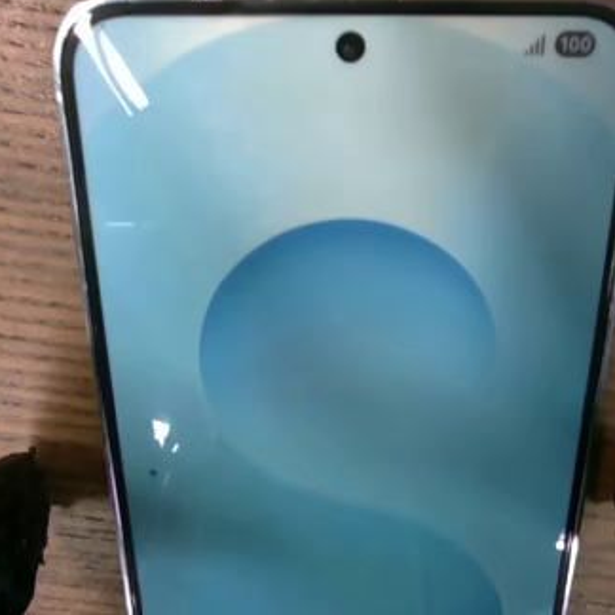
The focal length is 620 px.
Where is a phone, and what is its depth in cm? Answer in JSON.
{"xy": [354, 158], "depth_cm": 7.8}
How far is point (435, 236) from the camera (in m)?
0.08
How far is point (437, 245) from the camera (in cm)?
8.1
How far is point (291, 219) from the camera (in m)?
0.08
